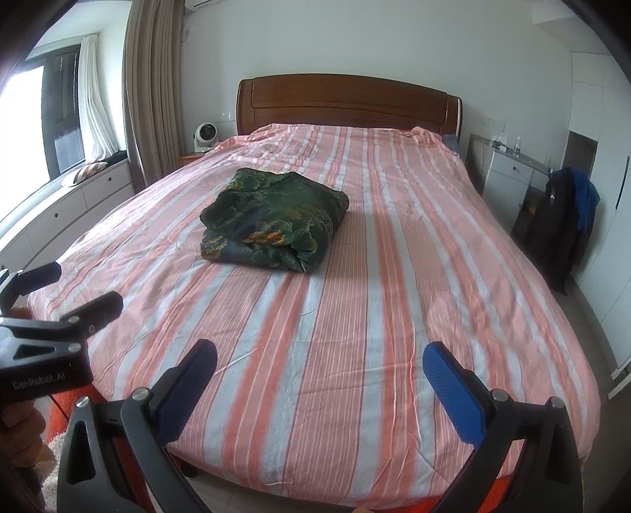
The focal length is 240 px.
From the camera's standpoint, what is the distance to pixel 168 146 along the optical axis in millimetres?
1822

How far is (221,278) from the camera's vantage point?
13.65 inches

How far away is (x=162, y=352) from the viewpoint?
238 millimetres

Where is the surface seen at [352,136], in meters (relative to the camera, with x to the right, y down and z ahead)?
(0.239, -0.932, 1.479)

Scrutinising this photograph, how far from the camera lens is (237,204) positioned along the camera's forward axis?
0.339 metres

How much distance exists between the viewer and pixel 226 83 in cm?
162.2

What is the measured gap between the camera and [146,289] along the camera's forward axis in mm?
328

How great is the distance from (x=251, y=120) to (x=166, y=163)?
95.4 cm

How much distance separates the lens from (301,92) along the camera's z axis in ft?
5.085

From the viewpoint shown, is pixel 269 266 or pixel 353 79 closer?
pixel 269 266

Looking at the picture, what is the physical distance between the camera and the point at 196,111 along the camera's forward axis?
5.949 ft

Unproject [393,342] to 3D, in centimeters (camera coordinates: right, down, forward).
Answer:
(8.8, 8.3, 26.6)

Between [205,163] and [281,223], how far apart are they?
124.9 cm

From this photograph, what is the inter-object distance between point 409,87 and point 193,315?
2.068 metres

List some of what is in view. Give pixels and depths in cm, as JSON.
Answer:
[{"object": "garment", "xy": [276, 225], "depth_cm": 32.6}]

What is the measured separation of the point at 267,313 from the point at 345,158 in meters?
1.219

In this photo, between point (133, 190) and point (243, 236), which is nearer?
point (243, 236)

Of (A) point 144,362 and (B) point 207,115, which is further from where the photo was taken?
(B) point 207,115
